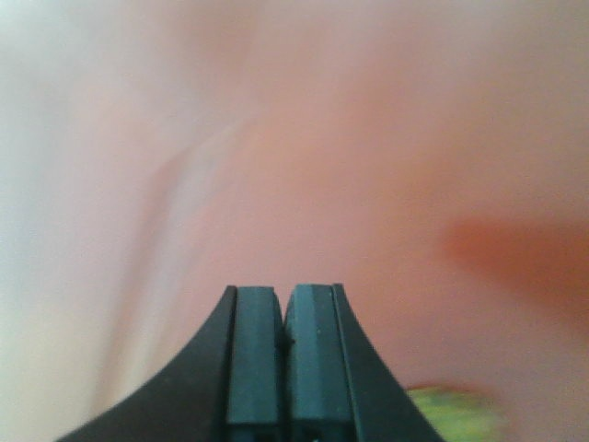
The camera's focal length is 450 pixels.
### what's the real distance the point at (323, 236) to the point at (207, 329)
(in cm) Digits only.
9.2

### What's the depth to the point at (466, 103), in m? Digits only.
0.155

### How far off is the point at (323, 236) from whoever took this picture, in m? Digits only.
0.179

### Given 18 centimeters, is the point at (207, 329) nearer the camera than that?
yes

